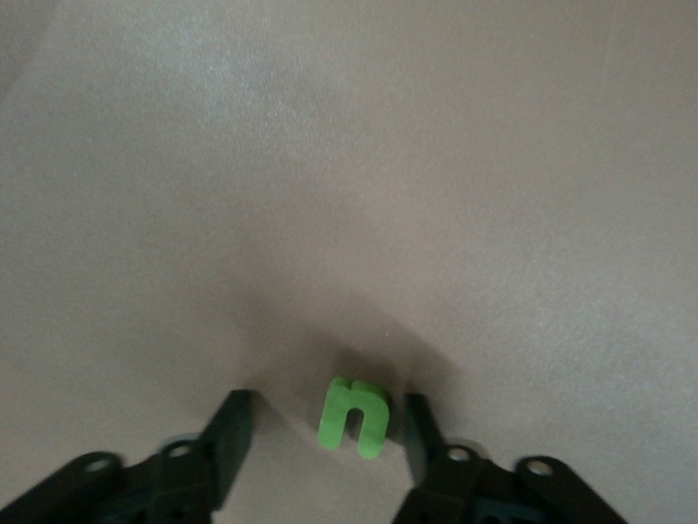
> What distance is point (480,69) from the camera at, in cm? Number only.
13.9
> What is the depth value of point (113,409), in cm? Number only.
16.0
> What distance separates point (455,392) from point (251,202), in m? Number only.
0.099
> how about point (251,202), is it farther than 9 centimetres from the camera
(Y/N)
Y
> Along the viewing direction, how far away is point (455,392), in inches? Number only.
6.0
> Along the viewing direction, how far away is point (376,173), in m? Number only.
0.145
